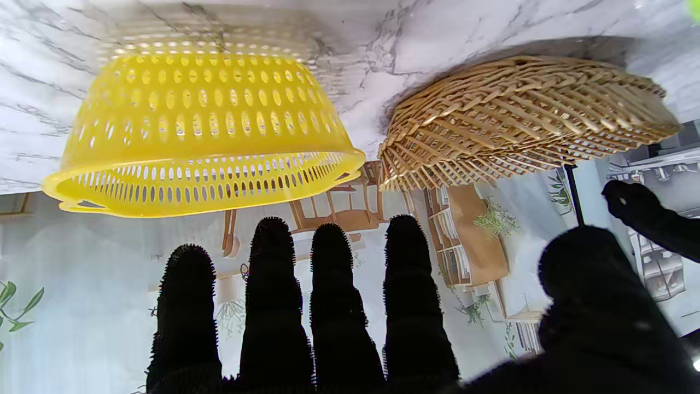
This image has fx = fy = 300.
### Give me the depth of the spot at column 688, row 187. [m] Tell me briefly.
The camera is separated from the spot at column 688, row 187 by 1.925 metres.

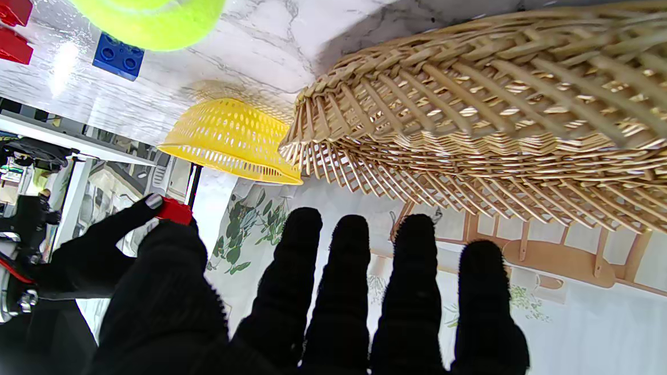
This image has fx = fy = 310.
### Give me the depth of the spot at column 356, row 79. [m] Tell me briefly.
The camera is separated from the spot at column 356, row 79 by 0.179 metres.

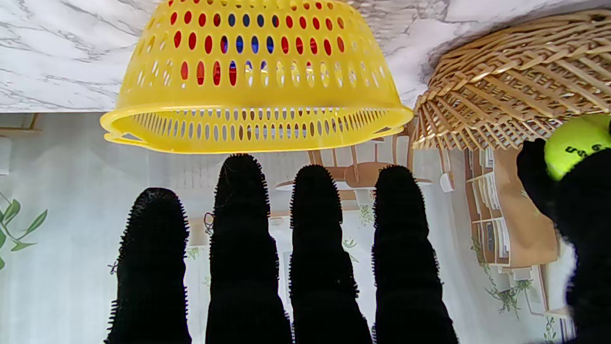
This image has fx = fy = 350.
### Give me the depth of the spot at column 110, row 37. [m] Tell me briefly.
The camera is separated from the spot at column 110, row 37 by 0.230 metres.

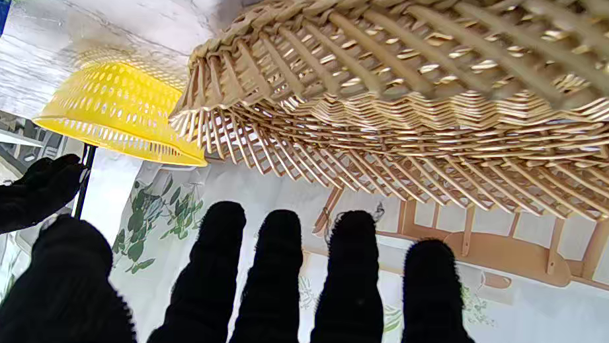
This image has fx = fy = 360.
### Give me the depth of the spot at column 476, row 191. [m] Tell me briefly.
The camera is separated from the spot at column 476, row 191 by 0.304 metres.

